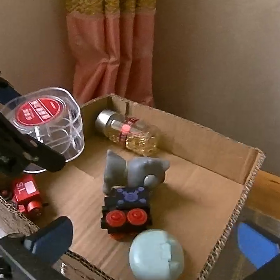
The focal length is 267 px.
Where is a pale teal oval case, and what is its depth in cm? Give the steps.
Pixel: (157, 259)
Edge pixels: (128, 258), (184, 258)
Size in the image = 184 - 128 = 56 px
Real size: about 5.2 cm
Depth = focal length * real size / size in the image = 267 * 5.2 / 56 = 24.8 cm
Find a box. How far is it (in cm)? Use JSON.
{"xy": [201, 147], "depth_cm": 37.0}
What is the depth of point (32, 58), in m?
0.641
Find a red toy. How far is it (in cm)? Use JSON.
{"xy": [28, 195], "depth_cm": 26.9}
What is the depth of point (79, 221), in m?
0.283
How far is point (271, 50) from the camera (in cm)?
71.9
